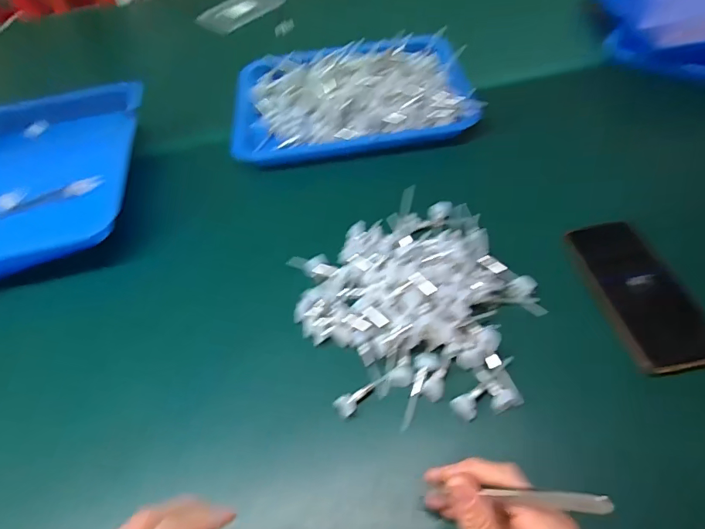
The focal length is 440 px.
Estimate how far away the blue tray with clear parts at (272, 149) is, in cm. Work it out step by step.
Edges: (233, 119), (471, 82)
Actual size ≈ 35.0 cm
Apparent size = √((471 - 233)² + (119 - 82)²) = 241 px
Depth = focal length × actual size / apparent size = 440 × 35.0 / 241 = 63.9 cm
